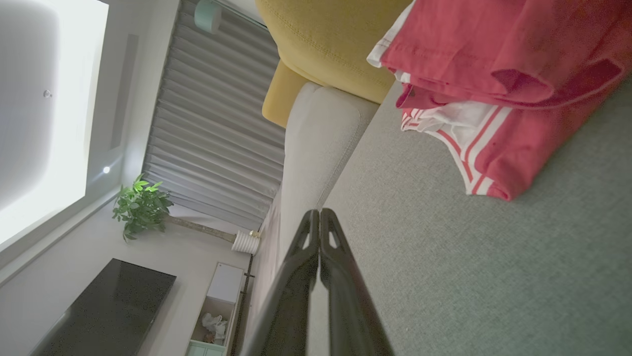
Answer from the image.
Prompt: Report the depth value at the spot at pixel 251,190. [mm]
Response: approx. 4194 mm

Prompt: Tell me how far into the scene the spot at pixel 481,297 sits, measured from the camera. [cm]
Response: approx. 14.3 cm

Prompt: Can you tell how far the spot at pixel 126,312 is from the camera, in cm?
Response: approx. 225.2 cm

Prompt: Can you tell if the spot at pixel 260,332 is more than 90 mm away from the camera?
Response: nope

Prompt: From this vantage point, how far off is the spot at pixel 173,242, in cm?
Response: approx. 334.0 cm

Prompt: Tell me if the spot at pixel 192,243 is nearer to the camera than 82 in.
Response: nope

